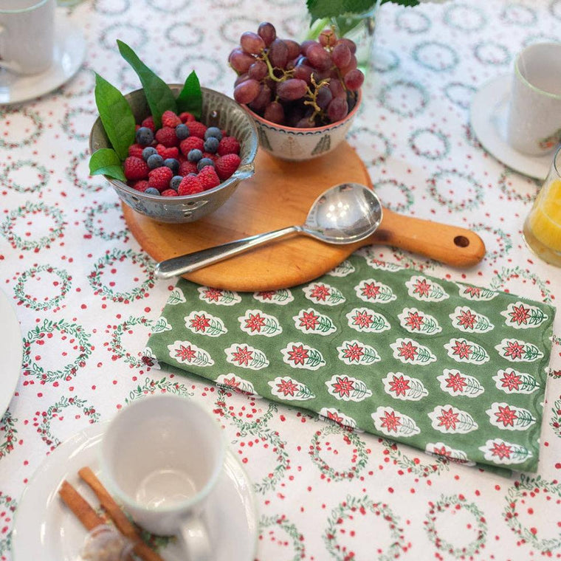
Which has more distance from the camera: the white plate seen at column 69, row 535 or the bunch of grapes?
The bunch of grapes

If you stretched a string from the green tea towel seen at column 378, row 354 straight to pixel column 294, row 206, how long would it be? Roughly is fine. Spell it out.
Seven inches

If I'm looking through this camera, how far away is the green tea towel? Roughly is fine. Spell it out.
Thirty-two inches

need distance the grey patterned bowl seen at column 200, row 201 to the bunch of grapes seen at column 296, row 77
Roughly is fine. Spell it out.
Six inches

